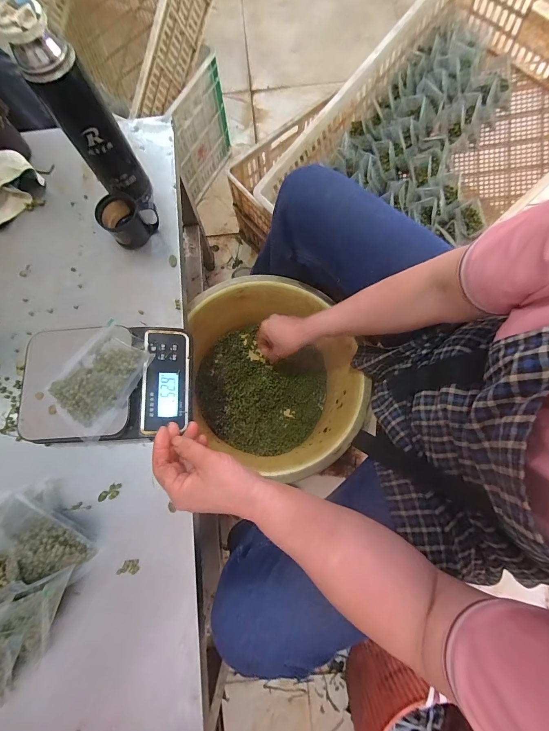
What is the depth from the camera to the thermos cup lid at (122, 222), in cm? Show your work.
Edges: (94, 218), (158, 219)
Real size parallel to the image plane ≈ 10.1 cm
Apparent size = √((158 − 94)² + (219 − 218)²) = 64 px
Focal length ≈ 310 px
Distance = focal length × real size / apparent size = 310 × 10.1 / 64 = 48.9 cm
